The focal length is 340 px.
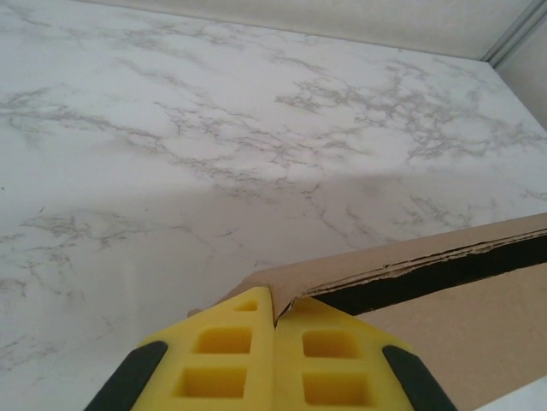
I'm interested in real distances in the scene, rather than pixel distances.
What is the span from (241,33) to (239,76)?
0.10 metres

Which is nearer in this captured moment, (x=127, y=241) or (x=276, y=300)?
(x=276, y=300)

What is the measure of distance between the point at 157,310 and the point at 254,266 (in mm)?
90

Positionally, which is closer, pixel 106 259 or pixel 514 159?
pixel 106 259

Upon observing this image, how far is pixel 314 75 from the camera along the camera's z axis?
1.649 ft

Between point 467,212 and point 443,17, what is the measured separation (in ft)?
1.43

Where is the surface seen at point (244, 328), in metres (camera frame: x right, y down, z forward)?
(-0.006, 0.026, 0.071)

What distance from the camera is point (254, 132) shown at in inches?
15.78

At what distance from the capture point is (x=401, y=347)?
64 mm

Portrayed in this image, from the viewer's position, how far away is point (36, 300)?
0.24 m

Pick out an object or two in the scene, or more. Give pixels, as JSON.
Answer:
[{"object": "paper box", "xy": [466, 312]}]

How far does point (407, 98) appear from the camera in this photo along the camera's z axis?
0.55 meters

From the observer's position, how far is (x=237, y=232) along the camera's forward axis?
0.32m

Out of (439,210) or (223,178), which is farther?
(439,210)

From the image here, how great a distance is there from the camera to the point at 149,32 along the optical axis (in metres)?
0.44

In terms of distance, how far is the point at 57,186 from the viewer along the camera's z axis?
0.29m

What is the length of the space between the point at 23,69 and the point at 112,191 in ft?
0.59

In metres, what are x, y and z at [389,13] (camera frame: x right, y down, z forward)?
(0.214, -0.348, 0.606)
